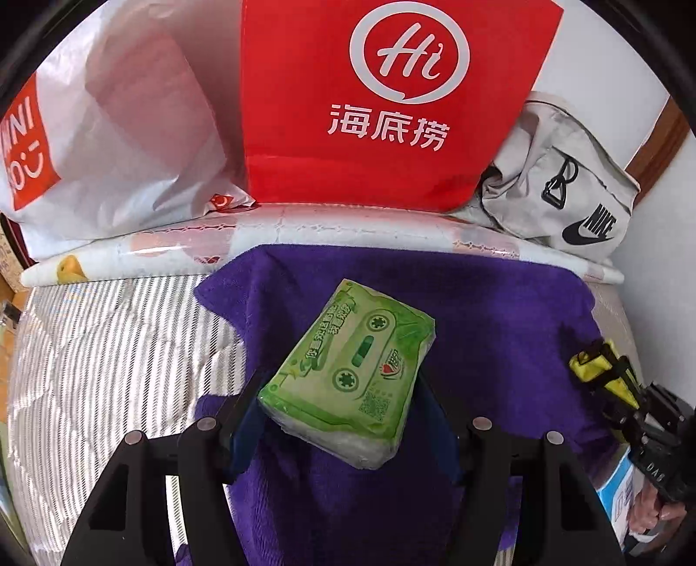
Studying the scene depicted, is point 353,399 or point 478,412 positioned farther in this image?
point 478,412

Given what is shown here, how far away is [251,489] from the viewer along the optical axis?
9.6cm

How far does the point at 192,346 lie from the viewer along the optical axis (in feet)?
0.52

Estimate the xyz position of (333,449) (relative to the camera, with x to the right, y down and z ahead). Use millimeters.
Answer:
(-4, 54, 87)

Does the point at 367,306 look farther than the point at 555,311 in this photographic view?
No

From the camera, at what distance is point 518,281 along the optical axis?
20.9 centimetres

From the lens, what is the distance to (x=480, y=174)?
0.22 meters

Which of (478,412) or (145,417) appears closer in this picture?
(145,417)

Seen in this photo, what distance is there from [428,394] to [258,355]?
0.08m

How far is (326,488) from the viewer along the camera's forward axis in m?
0.12

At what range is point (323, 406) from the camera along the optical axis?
8.9cm

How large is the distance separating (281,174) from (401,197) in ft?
0.36

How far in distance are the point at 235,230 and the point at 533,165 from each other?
296 mm

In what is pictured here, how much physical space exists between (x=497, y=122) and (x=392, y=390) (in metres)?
0.23

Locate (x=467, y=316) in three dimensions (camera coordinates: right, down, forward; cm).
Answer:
(9.9, 1.1, 19.9)

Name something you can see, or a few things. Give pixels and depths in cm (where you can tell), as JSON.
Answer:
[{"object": "fuzzy purple towel", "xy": [479, 314], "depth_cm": 20.3}, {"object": "white Miniso bag", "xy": [109, 144]}, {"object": "red bag", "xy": [392, 100], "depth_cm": 15.0}, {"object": "glossy green tissue pack", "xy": [348, 366], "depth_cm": 9.9}]

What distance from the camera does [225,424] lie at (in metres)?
0.07

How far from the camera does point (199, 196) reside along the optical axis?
0.18m
